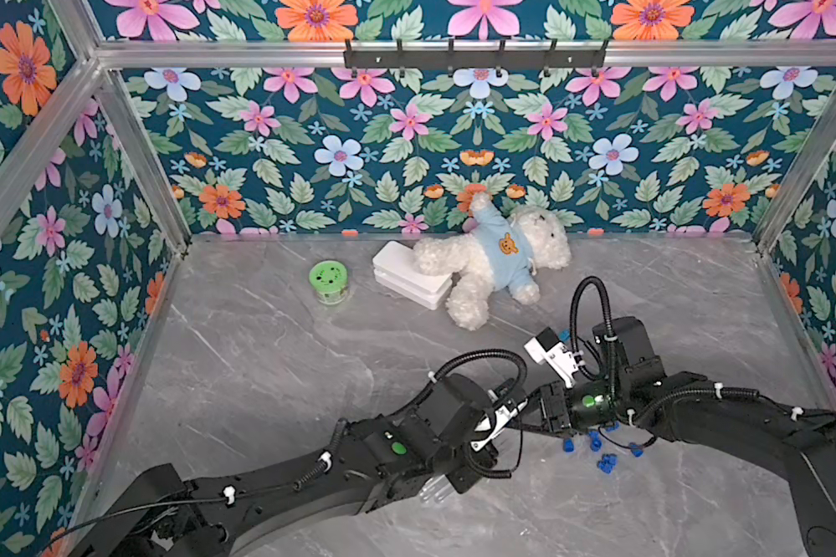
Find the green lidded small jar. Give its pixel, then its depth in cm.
(330, 281), 110.2 cm
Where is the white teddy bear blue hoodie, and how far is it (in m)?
(505, 252), 1.095 m
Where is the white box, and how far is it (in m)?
(396, 268), 1.118 m
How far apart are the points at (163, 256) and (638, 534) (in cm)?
100.2
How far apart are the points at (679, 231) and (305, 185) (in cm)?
76.1
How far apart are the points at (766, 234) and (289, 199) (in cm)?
95.3
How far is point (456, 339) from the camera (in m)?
1.069
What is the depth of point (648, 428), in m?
0.704
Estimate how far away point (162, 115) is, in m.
1.048
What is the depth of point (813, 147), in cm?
107.4
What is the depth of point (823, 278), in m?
1.103
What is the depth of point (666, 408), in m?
0.677
